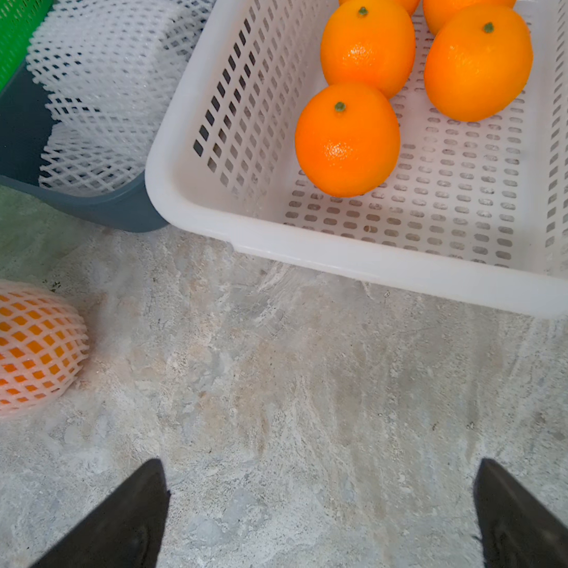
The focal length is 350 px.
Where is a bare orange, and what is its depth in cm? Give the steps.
Position in the image: (481, 58)
Endpoints: (445, 26), (513, 100)
Apparent size = √((513 - 445)² + (100 - 26)²) = 100 px
Actual size ≈ 7.1 cm
Distance from the camera = focal length × actual size / apparent size = 350 × 7.1 / 100 = 24.9 cm
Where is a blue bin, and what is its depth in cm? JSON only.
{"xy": [17, 123], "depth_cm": 28.9}
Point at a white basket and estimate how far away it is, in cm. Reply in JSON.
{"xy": [564, 208], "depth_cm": 22.9}
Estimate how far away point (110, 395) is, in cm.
25.8
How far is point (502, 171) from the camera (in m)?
0.271
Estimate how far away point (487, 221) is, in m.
0.260
